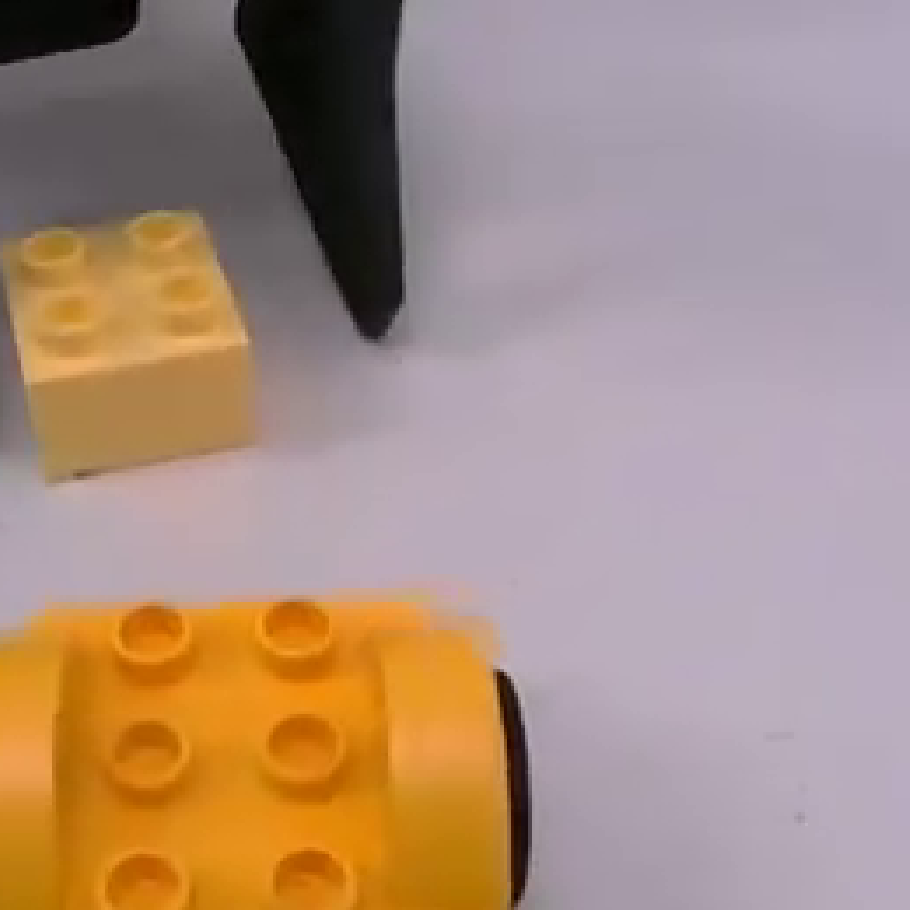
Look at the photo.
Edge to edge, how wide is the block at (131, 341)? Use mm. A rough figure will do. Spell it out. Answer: Thirty-one millimetres.
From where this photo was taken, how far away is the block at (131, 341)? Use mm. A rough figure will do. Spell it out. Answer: One hundred ninety-two millimetres.
